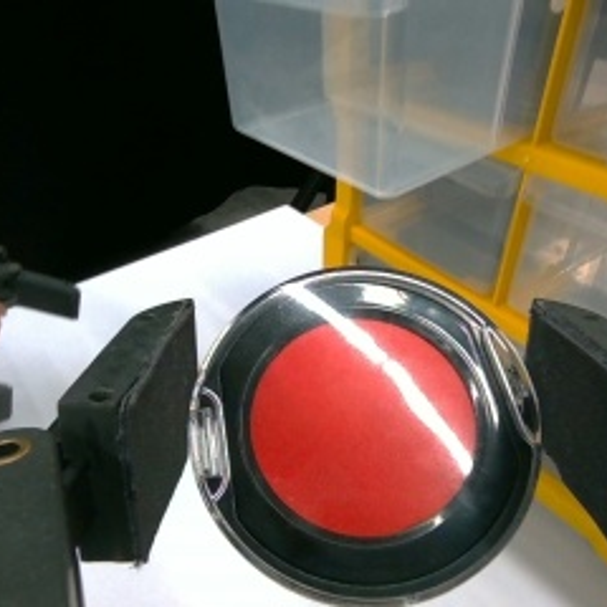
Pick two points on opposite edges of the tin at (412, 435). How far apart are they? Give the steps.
Real size ≈ 5.2 cm
Opposite edges: (190, 435), (539, 435)
Apparent size = 539 − 190 = 349 px
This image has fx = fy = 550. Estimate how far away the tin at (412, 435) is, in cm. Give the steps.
Distance from the camera = focal length × real size / apparent size = 550 × 5.2 / 349 = 8.2 cm
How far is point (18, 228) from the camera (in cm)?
135.0
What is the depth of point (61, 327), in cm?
48.9
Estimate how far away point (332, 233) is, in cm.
39.8
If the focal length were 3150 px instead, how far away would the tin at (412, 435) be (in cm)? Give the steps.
Distance from the camera = focal length × real size / apparent size = 3150 × 5.2 / 349 = 46.9 cm
